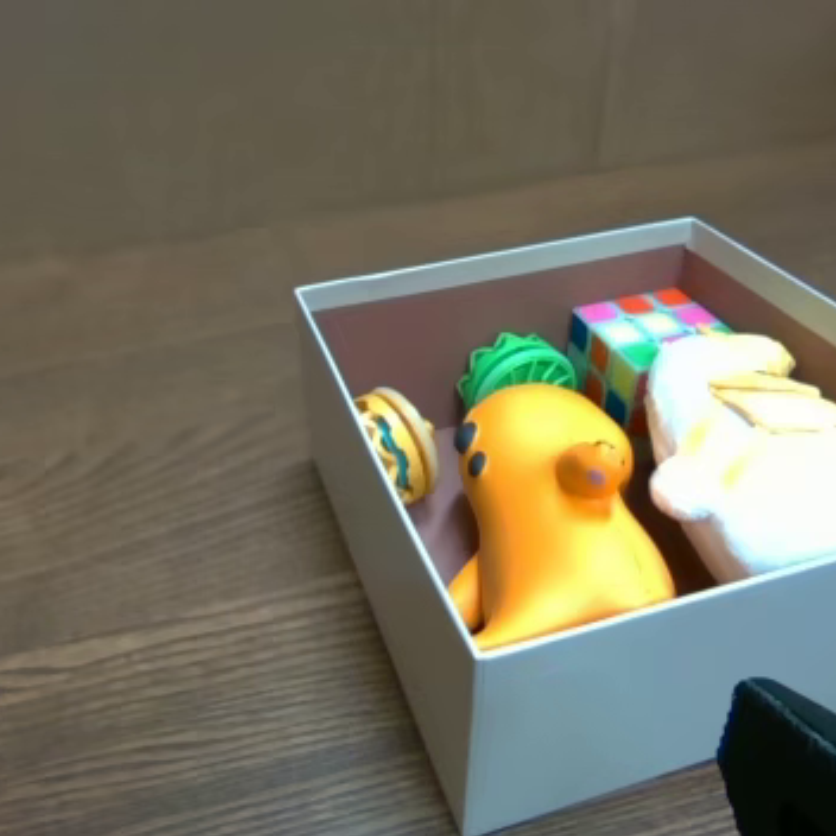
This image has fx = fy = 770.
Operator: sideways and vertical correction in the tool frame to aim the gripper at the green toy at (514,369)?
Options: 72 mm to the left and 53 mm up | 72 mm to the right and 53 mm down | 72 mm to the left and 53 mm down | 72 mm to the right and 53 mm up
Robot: 72 mm to the right and 53 mm down
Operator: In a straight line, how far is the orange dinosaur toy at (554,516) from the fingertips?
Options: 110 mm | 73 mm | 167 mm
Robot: 167 mm
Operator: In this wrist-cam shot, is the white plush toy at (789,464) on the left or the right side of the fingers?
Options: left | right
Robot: right
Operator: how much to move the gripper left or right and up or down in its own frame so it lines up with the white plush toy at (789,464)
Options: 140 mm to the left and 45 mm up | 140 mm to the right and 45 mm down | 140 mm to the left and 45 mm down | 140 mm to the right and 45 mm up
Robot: 140 mm to the right and 45 mm down
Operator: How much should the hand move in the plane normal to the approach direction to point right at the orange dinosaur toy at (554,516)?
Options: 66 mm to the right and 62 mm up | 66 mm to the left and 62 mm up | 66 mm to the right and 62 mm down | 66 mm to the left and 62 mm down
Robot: 66 mm to the right and 62 mm down
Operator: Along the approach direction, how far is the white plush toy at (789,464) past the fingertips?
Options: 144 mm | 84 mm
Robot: 144 mm
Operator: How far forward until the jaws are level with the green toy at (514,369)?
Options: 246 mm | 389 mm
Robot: 246 mm
